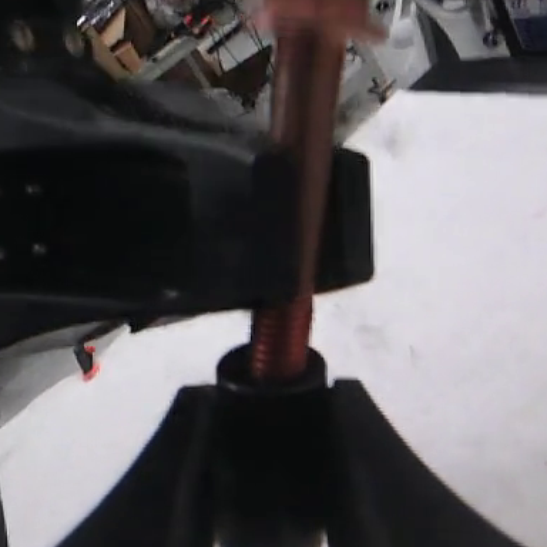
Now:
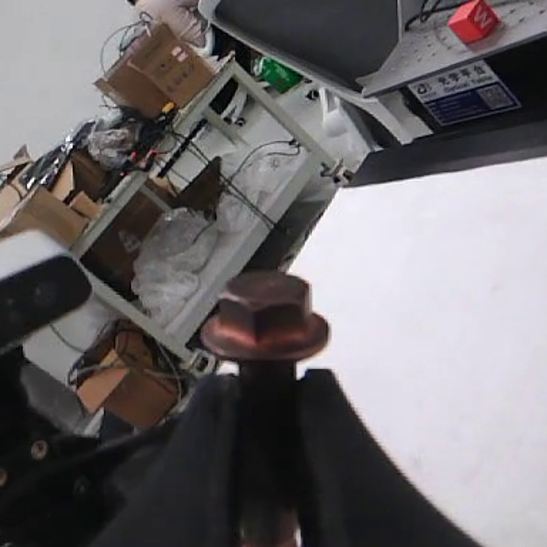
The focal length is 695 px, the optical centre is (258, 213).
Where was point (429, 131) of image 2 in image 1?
[507, 54]
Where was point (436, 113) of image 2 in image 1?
[522, 34]
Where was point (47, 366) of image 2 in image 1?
hidden
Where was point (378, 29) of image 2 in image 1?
out of view
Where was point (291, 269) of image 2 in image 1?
hidden
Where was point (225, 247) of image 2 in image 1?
hidden
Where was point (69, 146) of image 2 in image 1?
out of view
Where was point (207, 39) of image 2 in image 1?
out of view
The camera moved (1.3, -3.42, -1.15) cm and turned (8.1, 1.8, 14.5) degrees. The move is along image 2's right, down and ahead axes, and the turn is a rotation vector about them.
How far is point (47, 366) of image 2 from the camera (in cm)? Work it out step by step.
Match in image 1: hidden, so can't triangulate
Estimated depth ≈ 256.4 cm
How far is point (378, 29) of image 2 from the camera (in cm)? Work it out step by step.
Match in image 1: out of view, so can't triangulate
Estimated depth ≈ 125.9 cm
